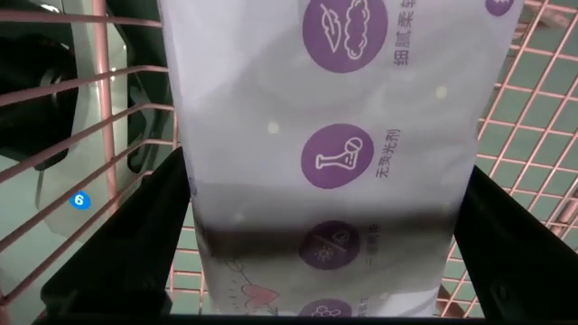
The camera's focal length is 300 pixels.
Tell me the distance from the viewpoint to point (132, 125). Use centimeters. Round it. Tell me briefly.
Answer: Point (132, 125) appears at a camera distance of 59 cm.
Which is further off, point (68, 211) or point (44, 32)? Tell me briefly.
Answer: Of point (68, 211) and point (44, 32), the one farther from the camera is point (68, 211).
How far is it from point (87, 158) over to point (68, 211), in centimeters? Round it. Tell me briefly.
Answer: A straight line from point (87, 158) to point (68, 211) would be 14 cm long.
